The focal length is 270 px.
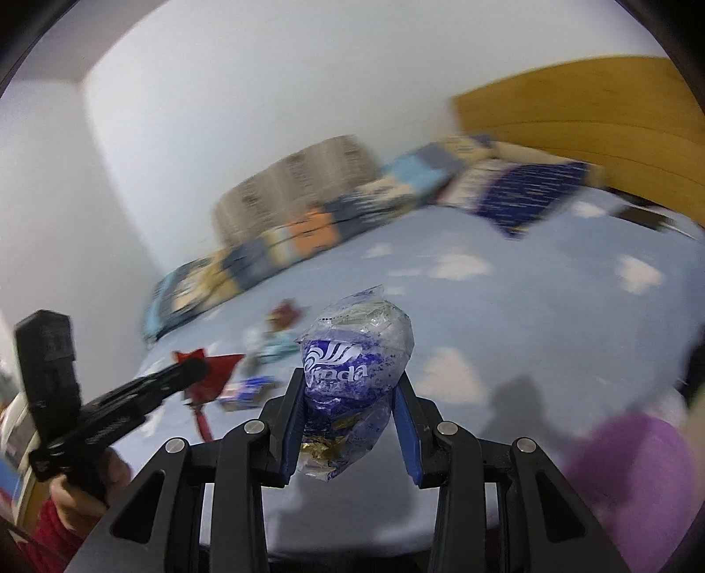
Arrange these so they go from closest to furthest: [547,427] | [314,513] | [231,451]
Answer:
[231,451]
[547,427]
[314,513]

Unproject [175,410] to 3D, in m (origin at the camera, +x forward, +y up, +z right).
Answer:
(0.525, -0.261, -0.421)

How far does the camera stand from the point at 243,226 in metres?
1.143

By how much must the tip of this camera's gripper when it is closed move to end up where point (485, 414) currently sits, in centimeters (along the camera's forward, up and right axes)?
(12.7, -8.9, 15.5)

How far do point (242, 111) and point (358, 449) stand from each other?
146.3 centimetres

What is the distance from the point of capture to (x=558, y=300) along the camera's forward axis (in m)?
0.317

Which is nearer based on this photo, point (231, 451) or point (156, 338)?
point (231, 451)

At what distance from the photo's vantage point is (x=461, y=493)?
4.8 cm

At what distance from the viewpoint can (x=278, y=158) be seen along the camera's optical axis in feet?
3.804

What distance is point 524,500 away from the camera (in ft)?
0.138

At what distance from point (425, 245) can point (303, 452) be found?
0.661m

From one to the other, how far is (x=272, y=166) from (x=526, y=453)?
1313 mm

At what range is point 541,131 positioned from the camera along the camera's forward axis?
0.603 meters

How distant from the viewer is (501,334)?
1.092 ft

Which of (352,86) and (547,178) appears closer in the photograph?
(547,178)

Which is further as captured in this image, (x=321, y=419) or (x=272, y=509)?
(x=272, y=509)

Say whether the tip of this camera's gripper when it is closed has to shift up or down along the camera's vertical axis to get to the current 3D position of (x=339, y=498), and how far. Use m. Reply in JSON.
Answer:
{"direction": "down", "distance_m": 0.185}

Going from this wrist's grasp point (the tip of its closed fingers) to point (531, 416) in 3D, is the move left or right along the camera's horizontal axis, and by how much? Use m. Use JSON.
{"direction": "right", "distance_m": 0.202}

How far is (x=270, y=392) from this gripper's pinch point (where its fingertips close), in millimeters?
370

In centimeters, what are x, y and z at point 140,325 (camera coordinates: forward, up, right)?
(106.1, -10.9, -103.9)

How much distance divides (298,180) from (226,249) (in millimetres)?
462

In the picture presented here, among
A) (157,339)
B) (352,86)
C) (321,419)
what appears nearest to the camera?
(321,419)

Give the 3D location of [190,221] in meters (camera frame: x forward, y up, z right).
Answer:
(1.255, 0.454, -0.864)

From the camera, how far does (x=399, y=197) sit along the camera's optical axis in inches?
35.79

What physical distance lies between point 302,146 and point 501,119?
92.3 cm

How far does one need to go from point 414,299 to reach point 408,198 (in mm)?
567

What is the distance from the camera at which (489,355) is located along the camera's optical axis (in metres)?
0.317
